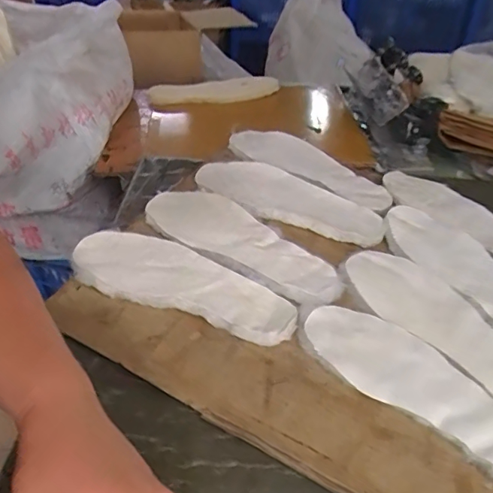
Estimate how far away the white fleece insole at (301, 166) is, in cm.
74.4
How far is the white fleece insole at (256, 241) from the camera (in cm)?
61.3
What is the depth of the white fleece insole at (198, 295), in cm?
55.4
